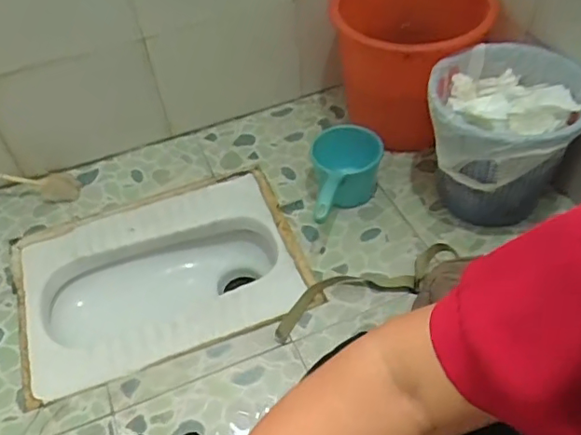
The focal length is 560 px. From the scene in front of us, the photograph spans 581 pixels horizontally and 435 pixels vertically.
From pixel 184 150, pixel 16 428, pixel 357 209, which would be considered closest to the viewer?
pixel 16 428

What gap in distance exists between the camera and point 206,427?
827mm

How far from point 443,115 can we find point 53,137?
0.907 m

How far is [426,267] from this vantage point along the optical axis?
966 millimetres

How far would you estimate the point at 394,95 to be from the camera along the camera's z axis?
1.098 m

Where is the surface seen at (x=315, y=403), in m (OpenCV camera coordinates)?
(0.015, 0.108, 0.323)

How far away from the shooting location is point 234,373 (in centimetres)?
88.8

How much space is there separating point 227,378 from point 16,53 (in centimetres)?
80.1

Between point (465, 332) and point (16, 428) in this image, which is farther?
point (16, 428)

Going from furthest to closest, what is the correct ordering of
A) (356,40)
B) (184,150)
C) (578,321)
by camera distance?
(184,150)
(356,40)
(578,321)

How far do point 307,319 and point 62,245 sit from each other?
52.8cm

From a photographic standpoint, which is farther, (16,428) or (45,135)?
(45,135)

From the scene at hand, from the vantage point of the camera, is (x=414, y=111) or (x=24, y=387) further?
(x=414, y=111)

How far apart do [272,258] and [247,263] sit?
5.5cm

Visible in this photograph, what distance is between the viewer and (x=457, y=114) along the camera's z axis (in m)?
0.886

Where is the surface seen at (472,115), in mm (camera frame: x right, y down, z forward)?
(292, -165, 896)

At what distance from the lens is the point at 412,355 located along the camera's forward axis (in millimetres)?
309

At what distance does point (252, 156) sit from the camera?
1.243 metres

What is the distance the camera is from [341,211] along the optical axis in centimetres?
111.5

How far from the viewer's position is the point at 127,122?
1280 millimetres

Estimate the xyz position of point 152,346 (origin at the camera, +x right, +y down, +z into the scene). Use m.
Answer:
(-0.235, 0.219, 0.949)

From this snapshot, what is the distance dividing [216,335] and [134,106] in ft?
1.935

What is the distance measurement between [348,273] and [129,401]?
42.1cm
